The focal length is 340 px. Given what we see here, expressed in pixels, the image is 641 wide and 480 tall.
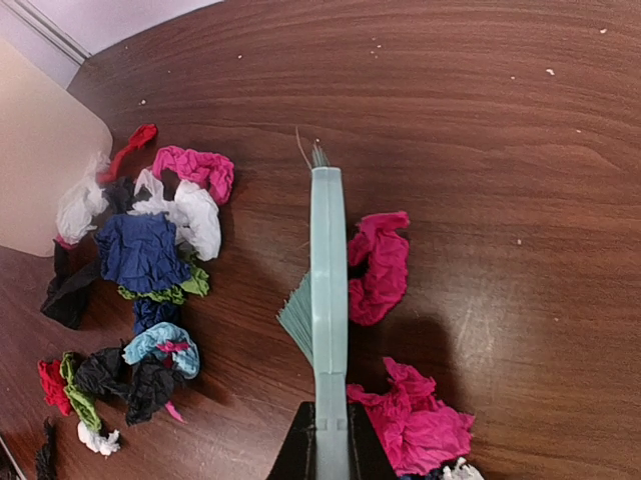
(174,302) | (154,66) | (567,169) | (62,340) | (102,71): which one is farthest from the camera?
(102,71)

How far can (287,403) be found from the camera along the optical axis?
0.604 ft

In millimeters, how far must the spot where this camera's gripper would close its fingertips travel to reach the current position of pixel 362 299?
93

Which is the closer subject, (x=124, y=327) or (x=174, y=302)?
(x=174, y=302)

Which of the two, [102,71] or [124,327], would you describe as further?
[102,71]

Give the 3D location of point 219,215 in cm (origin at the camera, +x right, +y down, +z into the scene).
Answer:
(-7.8, -1.6, 24.3)

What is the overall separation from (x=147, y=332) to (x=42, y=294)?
262 millimetres

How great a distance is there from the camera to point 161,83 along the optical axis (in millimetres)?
344

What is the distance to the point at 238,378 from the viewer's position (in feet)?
0.653

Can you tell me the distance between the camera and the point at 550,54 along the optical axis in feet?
0.635

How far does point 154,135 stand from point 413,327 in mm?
300

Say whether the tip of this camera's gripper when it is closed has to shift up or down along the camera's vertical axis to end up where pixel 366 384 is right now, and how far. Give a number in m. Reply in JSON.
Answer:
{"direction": "down", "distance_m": 0.026}

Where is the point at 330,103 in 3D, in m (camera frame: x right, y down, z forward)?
(0.004, -0.101, 0.242)

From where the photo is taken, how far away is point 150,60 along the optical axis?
38.2 cm

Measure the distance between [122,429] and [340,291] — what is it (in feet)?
0.854

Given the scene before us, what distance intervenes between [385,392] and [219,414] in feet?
0.361

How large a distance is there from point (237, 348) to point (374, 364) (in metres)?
0.088

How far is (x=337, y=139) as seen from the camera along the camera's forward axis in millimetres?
229

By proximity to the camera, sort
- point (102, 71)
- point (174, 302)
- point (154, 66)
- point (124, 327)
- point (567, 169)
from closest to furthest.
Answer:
point (567, 169), point (174, 302), point (124, 327), point (154, 66), point (102, 71)

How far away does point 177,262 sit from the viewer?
0.683 feet

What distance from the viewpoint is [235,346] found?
20.7cm

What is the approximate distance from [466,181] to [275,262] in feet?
0.421

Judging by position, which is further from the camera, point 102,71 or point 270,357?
point 102,71

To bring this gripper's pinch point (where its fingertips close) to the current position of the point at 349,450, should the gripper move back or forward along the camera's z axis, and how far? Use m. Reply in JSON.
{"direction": "back", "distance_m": 0.021}

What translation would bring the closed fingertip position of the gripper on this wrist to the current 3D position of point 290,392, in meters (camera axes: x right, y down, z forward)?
(-0.022, 0.037, 0.093)

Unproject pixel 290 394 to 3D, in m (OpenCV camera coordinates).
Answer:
(-0.020, 0.092, 0.185)

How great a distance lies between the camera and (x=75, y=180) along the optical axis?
11.45 inches
